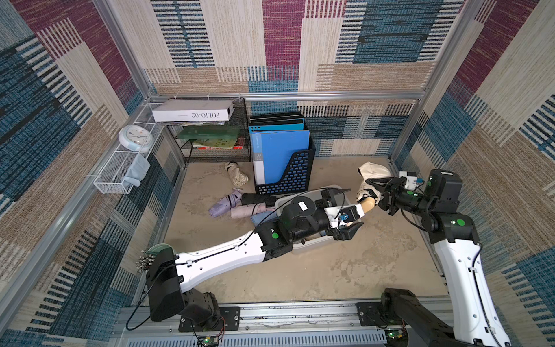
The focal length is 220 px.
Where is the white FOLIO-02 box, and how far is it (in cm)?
(223, 109), 80.6 cm
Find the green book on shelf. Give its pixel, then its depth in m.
(193, 132), 0.994 m
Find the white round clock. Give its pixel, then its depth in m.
(138, 139), 0.766 m
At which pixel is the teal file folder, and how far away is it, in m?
(297, 124), 0.956 m
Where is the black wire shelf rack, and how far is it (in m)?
(229, 140), 1.040 m
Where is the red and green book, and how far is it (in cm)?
(238, 144), 103.5 cm
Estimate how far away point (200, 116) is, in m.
0.81
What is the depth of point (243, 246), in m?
0.48
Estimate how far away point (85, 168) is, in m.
0.65
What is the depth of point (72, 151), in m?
0.60
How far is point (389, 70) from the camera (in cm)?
89.8
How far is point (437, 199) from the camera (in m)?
0.50
